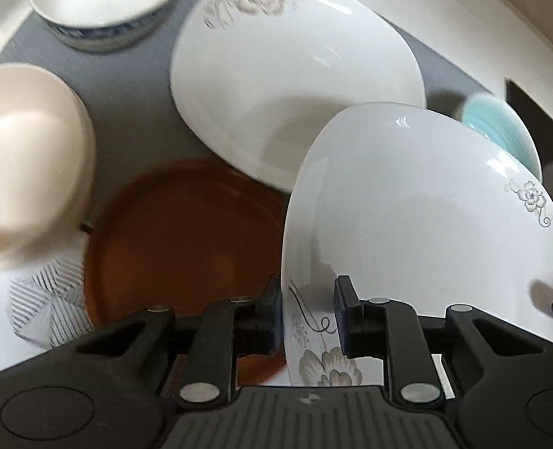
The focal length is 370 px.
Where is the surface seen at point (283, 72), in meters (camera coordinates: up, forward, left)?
(0.123, 0.289, -0.004)

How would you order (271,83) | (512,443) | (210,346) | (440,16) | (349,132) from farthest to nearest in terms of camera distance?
1. (440,16)
2. (271,83)
3. (349,132)
4. (210,346)
5. (512,443)

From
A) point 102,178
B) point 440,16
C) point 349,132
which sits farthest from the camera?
point 440,16

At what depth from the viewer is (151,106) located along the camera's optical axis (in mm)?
249

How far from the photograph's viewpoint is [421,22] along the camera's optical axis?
38.1 cm

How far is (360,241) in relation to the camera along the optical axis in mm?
175

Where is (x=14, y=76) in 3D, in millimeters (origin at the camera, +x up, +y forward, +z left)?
(86, 178, 165)

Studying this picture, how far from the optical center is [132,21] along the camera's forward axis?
20.6 centimetres

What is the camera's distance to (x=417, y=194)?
0.628 ft

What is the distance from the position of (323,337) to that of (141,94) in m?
0.21

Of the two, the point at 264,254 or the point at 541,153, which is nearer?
the point at 264,254

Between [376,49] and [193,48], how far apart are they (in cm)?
17.1

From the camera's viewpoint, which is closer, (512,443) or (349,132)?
(512,443)

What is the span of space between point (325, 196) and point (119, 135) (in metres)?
0.15

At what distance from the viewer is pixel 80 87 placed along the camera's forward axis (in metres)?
0.23

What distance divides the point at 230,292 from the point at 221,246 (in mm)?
30

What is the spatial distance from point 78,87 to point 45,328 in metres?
0.17

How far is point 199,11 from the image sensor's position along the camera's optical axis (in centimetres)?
24.8

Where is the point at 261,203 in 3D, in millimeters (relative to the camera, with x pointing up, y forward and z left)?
(14, 253, 10)

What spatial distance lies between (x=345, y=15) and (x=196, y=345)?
32.4 cm

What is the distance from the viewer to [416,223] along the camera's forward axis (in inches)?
7.47

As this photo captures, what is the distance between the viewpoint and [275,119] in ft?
0.90

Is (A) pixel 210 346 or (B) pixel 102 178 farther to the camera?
(B) pixel 102 178
